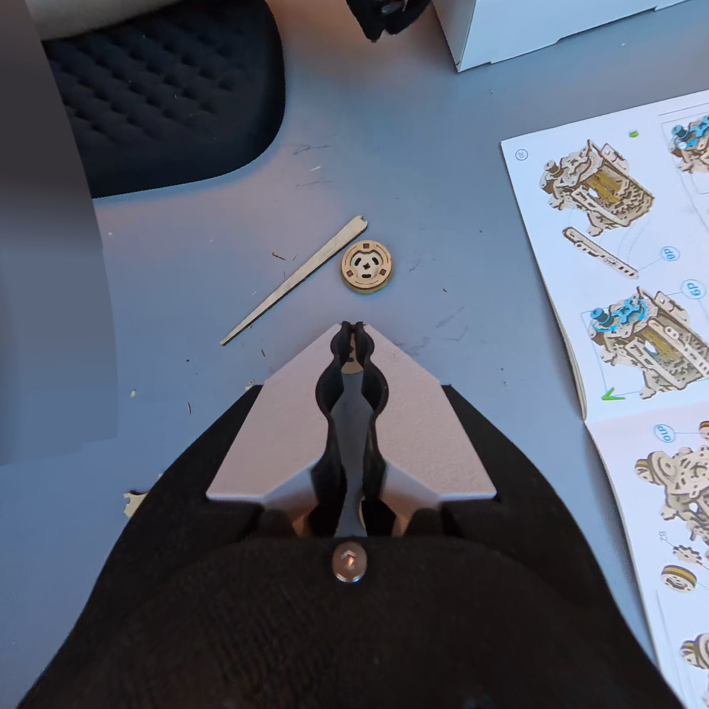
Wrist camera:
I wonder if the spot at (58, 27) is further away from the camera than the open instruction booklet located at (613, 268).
yes
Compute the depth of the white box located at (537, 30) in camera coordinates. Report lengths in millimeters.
159 mm
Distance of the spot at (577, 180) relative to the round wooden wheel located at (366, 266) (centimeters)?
12.0 cm
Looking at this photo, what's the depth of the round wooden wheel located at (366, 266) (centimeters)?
16.0 cm
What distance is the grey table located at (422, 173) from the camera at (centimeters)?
16.6 cm
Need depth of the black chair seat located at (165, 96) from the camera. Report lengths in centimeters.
16.8 cm
